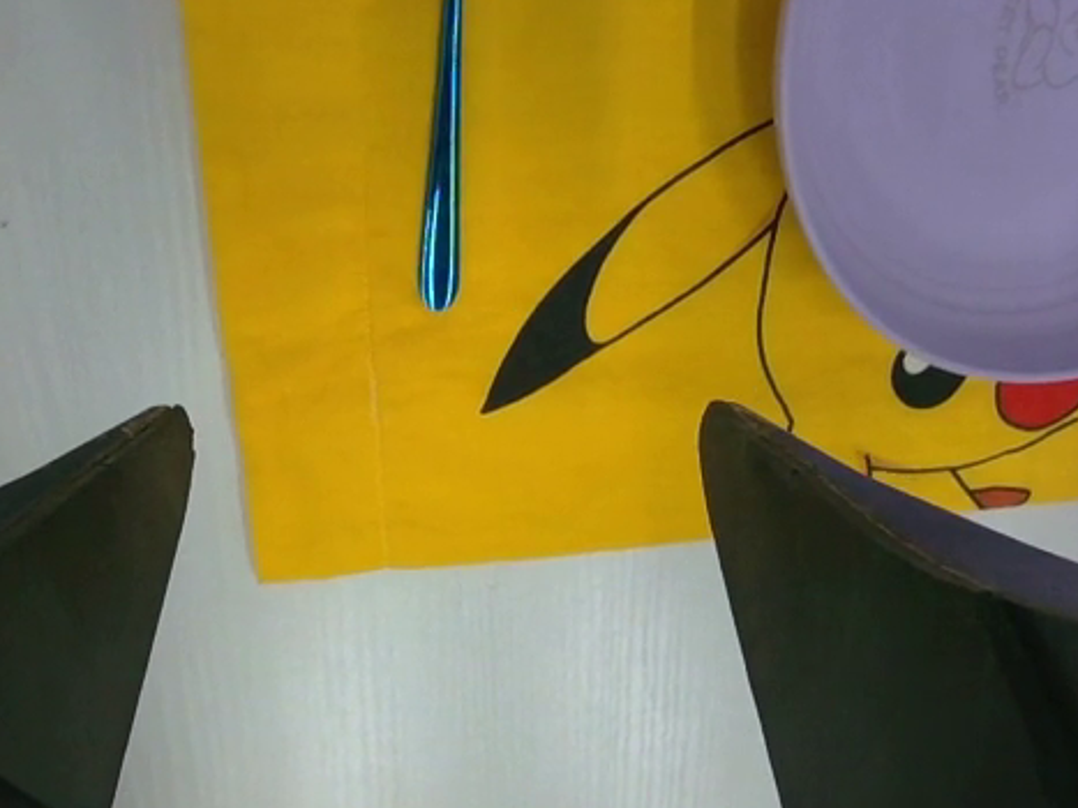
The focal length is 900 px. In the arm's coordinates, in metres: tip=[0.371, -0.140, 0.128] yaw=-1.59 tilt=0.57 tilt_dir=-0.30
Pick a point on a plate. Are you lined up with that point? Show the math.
Plate: pixel (970, 28)
Going straight down, the gripper lands at: (380, 260)
Offset right in the picture ≈ 0.163 m
Offset up in the picture ≈ 0.059 m
Picture right, in the arm's axes = (cos(yaw), sin(yaw)) = (cos(-1.59), sin(-1.59)) = (-0.019, -1.000)
Picture up, in the arm's axes = (-sin(yaw), cos(yaw)) = (1.000, -0.019)
Move = offset right × picture right + offset up × picture up = 0.163 × (-0.019, -1.000) + 0.059 × (1.000, -0.019) = (0.056, -0.164) m
Goal = tip + move = (0.371, -0.140) + (0.056, -0.164) = (0.427, -0.304) m
Distance to move = √(0.056² + (-0.164)²) = 0.173 m
Lined up (within 0.02 m)? 0.173 ≥ 0.02, so no
